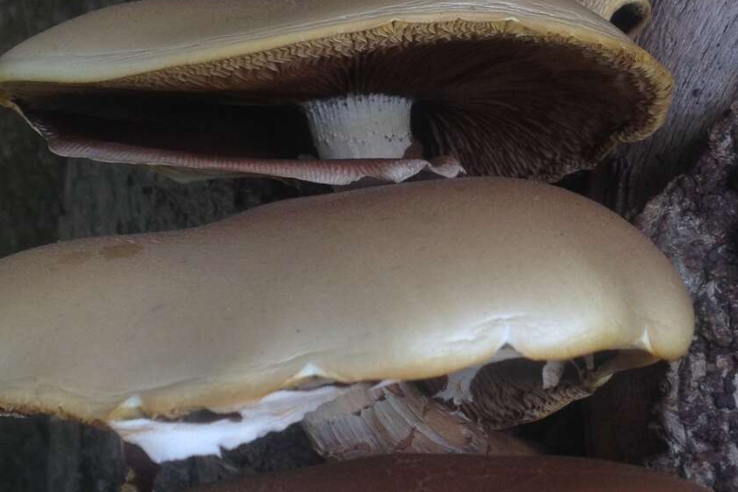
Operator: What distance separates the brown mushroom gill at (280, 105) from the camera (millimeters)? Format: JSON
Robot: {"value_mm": 214}
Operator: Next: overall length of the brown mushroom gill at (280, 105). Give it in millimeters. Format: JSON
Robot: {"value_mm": 86}
